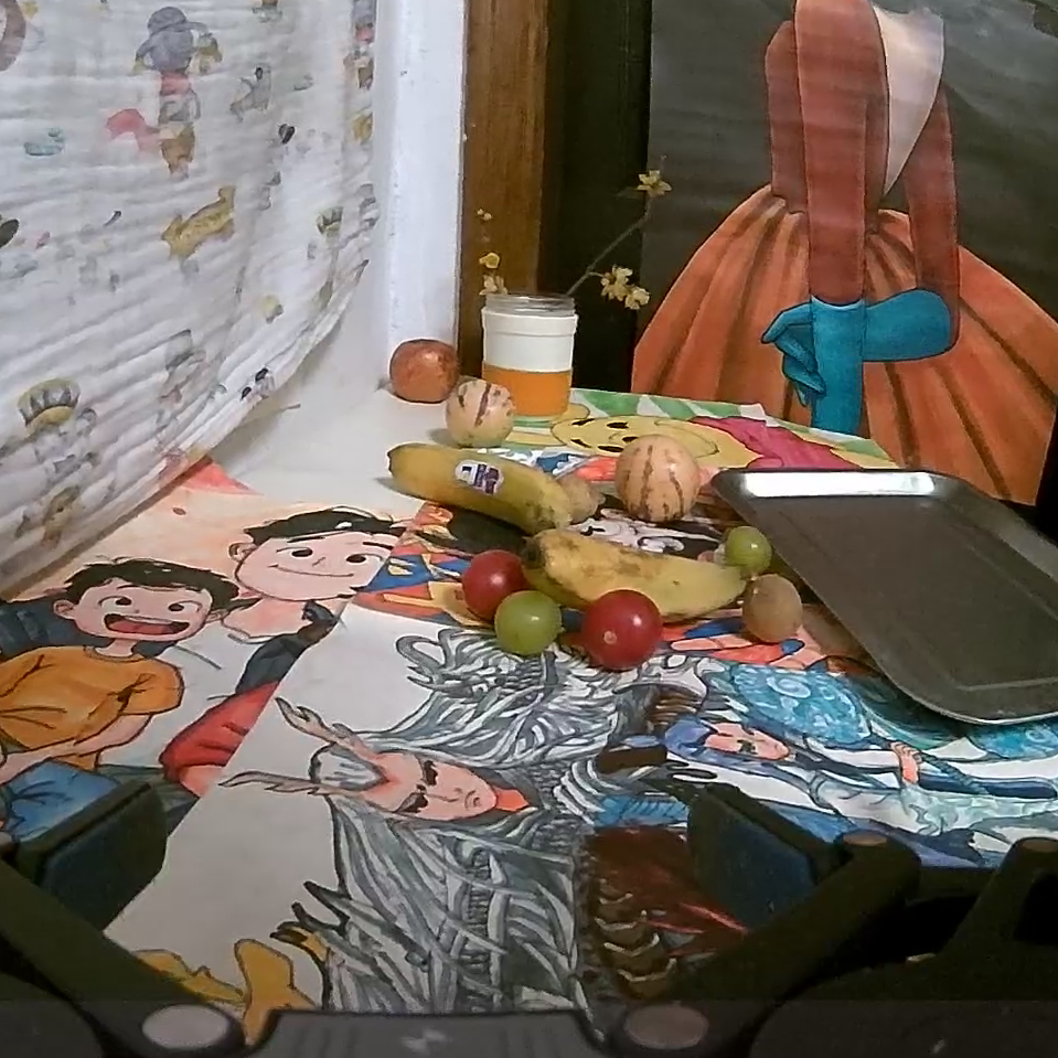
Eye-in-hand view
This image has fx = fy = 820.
1. For a robot that picked up the green grape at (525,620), which way would it carry it to reach the metal tray at (991,626), left or right in the frame?
right
2. Pretend the robot grabs the metal tray at (991,626) and brings it to the smooth red tomato at (623,626). Does the gripper carry it left or right in the frame?
left
3. Is the smooth red tomato at (623,626) narrow enough relative to a 6 centimeters gripper opening?
yes
